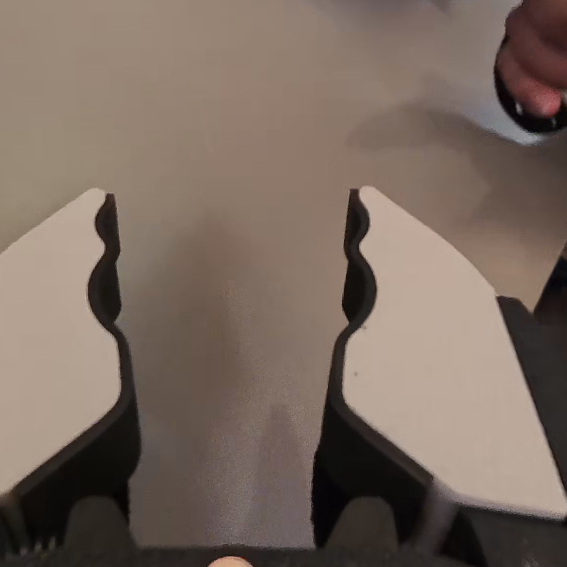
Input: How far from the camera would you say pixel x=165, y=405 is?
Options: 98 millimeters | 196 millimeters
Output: 196 millimeters
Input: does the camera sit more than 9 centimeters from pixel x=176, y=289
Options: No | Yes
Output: Yes
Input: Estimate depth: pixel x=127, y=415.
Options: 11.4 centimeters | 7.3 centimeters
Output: 7.3 centimeters
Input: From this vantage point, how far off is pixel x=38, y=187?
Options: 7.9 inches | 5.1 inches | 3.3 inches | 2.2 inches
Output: 7.9 inches
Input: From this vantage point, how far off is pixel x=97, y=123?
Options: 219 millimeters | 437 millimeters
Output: 219 millimeters
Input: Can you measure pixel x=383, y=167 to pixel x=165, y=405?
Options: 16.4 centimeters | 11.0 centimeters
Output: 16.4 centimeters
